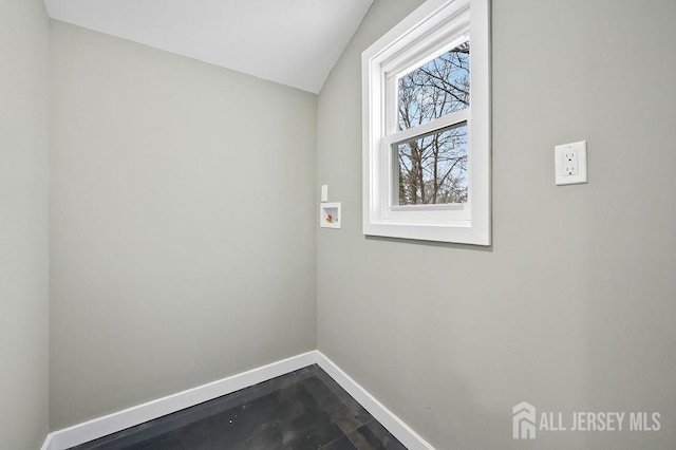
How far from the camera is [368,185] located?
1614mm

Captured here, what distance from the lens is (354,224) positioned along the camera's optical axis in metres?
1.76

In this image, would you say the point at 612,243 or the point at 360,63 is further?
the point at 360,63

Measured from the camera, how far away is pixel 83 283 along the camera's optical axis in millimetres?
1408

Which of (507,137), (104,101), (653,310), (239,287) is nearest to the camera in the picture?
(653,310)

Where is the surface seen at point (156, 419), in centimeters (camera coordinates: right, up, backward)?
(-103, -111, -156)

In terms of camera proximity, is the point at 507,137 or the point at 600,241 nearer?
the point at 600,241

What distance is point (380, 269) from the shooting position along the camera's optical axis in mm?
1561

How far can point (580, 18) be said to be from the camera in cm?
82

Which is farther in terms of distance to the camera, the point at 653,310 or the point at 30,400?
the point at 30,400

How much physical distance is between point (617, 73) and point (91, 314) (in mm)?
2325

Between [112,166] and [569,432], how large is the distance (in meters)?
2.24

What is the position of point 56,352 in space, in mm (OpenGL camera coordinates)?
(-1390, -629, -1361)

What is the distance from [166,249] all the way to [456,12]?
6.22ft

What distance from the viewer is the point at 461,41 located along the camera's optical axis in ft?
4.20

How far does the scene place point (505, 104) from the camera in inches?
39.4

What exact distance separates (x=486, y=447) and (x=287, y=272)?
1.46m

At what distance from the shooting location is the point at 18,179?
107 centimetres

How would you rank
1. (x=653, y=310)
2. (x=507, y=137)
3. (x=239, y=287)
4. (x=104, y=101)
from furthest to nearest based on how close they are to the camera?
(x=239, y=287) > (x=104, y=101) > (x=507, y=137) > (x=653, y=310)

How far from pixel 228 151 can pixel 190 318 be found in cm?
108

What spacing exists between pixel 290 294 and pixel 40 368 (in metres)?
1.30

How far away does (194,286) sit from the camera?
1.71m

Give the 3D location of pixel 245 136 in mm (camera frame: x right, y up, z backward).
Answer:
(-621, 593, -1852)
